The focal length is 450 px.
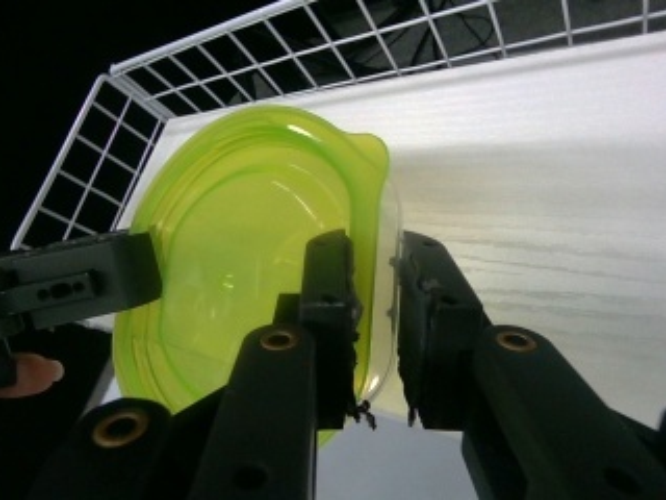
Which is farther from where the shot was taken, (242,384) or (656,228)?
(656,228)

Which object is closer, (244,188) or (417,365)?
(417,365)

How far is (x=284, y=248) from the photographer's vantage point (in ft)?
0.462

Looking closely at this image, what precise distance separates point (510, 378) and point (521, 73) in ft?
0.621

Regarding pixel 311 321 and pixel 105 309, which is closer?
pixel 311 321

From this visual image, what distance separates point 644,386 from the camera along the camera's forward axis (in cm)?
14.9

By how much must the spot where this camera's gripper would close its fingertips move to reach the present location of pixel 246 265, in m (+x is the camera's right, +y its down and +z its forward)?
(-0.036, -0.001, 0.037)

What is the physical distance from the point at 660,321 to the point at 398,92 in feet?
0.520

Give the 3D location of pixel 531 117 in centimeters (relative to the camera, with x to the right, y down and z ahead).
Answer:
(8.8, -5.8, 20.0)

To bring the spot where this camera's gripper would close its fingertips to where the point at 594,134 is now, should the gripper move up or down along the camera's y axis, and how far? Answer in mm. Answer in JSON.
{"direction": "up", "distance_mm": 53}

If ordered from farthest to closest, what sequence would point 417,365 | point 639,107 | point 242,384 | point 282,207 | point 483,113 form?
point 483,113 → point 639,107 → point 282,207 → point 417,365 → point 242,384

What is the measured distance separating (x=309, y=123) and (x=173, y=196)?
66 millimetres

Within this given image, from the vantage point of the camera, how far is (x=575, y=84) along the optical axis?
0.194 metres

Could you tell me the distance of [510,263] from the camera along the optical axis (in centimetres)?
18.4

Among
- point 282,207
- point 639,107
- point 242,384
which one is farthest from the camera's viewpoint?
point 639,107

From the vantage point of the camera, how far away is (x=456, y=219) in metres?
0.202

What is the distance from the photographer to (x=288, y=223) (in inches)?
5.45

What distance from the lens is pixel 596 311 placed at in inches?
6.40

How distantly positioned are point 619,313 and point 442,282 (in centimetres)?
11.2

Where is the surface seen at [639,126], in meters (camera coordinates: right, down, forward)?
(0.119, -0.048, 0.176)

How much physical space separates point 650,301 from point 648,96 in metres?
0.082

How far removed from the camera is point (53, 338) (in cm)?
54.3

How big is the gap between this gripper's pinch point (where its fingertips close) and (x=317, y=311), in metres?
0.038

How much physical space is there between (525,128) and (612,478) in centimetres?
18.0

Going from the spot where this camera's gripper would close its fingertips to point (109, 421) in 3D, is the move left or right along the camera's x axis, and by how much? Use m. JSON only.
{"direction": "left", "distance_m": 0.035}

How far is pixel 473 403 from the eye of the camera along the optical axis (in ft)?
0.247

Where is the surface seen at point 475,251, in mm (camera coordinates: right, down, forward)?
(60, 0, 193)
